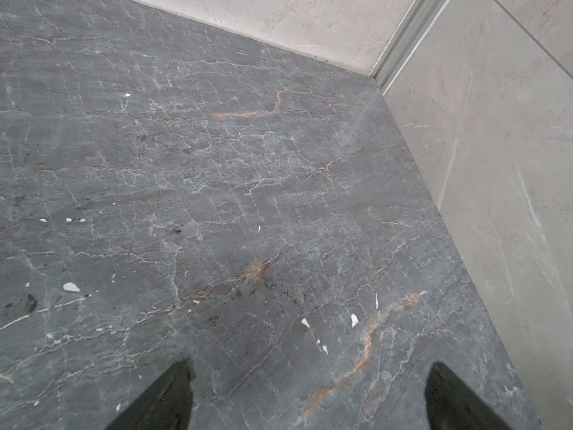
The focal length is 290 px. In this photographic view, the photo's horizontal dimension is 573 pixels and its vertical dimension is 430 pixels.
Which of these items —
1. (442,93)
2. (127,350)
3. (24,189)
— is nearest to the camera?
(127,350)

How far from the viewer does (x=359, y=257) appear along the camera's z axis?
11.21 inches

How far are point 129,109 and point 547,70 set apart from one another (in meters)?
0.466

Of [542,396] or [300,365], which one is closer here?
[300,365]

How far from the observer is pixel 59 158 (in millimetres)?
234

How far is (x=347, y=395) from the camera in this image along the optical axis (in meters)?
0.216

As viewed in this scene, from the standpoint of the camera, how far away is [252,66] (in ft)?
1.251

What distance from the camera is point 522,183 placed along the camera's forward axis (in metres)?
0.338

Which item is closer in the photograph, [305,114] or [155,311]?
[155,311]

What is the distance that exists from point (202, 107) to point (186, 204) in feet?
0.381

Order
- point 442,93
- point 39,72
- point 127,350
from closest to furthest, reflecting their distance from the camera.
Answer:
point 127,350
point 39,72
point 442,93

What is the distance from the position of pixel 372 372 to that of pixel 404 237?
14.8 cm

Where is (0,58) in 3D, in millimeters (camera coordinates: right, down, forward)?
(-237, -123, 260)

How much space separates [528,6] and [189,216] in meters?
0.471

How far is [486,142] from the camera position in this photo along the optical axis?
1.237 ft

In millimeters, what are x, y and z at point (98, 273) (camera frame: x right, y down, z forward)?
(-123, 36, 204)

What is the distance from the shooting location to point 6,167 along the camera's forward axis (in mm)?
218

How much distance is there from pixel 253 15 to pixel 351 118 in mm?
205

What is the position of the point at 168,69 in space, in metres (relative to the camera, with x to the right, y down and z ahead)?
(-0.127, -0.148, 0.323)

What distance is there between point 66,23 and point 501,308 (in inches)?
22.94

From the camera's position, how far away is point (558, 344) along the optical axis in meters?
0.302

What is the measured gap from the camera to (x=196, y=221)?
0.245 m

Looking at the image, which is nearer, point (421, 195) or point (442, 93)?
point (421, 195)
